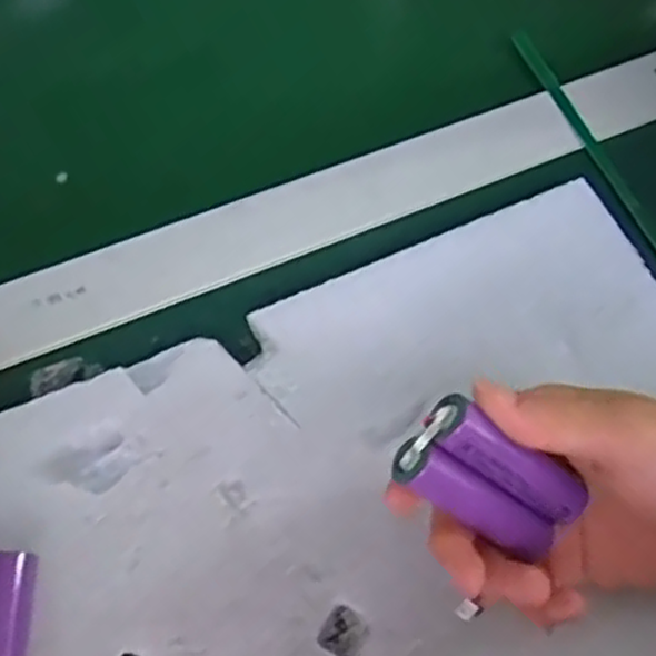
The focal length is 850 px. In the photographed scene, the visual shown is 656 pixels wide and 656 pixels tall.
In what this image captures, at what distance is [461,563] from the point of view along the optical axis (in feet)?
0.94

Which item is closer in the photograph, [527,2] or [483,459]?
[483,459]

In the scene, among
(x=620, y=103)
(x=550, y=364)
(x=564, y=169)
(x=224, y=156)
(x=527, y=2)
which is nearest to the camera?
(x=550, y=364)

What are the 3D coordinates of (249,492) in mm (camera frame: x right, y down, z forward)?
(-31, 65, 344)

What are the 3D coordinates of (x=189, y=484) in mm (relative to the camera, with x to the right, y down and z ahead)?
(-55, 62, 346)

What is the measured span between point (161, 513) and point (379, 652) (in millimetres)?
99

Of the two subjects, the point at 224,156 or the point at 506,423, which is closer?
the point at 506,423

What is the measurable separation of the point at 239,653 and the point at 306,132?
334 mm

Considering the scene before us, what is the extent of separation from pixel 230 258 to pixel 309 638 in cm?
17.2

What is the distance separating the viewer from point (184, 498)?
13.57 inches

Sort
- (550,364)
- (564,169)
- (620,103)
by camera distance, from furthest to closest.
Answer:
(620,103), (564,169), (550,364)

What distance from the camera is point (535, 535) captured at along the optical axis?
0.985ft

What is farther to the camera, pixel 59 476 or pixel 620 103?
pixel 620 103

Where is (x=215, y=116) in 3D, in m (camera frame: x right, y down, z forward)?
(-0.072, -0.136, 0.542)

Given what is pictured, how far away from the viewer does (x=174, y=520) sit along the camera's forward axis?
1.119ft

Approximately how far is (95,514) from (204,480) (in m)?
0.04

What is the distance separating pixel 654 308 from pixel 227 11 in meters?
0.34

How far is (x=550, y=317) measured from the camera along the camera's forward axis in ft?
1.23

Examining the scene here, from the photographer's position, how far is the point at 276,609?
1.067ft

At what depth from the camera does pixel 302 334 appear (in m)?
0.37

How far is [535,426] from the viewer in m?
0.28

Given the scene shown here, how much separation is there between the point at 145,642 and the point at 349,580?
0.255ft

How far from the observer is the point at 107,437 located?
35.5 centimetres
